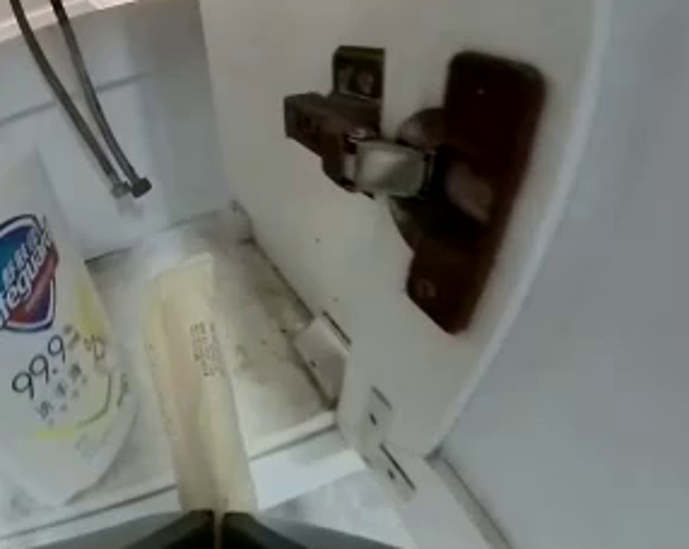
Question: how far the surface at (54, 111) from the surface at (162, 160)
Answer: I'd say 0.161 metres.

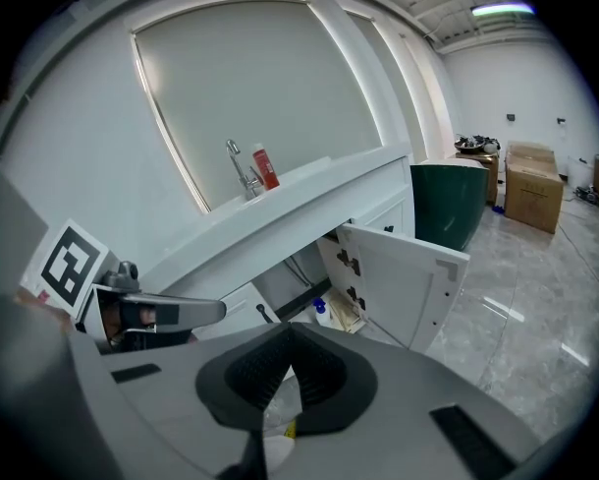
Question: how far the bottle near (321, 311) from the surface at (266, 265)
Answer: I'd say 0.307 metres.

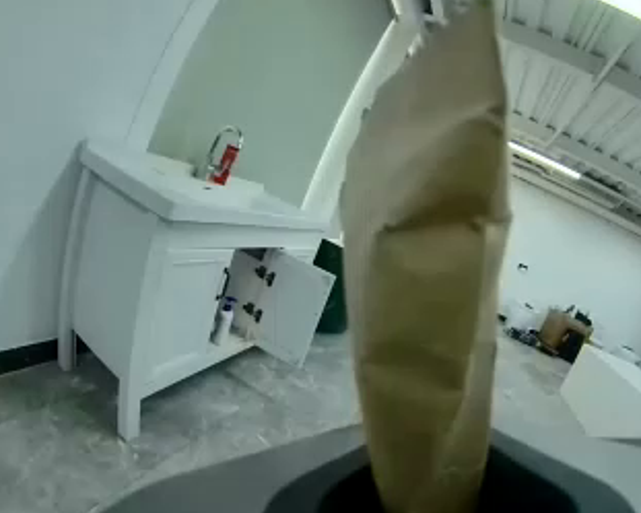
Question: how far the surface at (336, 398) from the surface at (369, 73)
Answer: I'd say 2.535 metres.

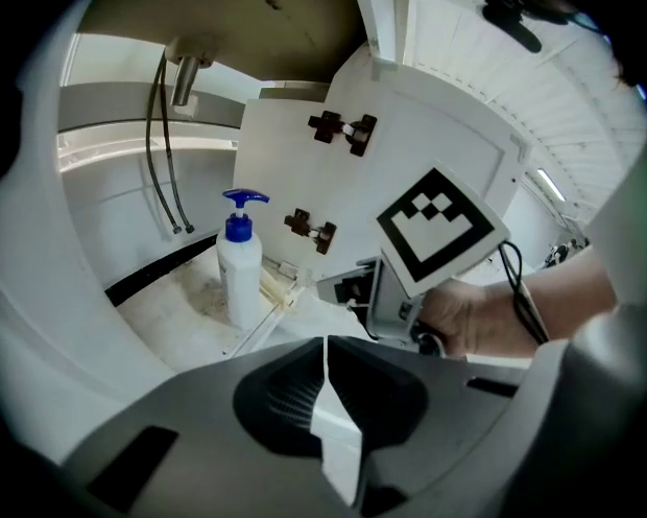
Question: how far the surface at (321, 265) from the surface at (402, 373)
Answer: I'd say 0.260 metres.

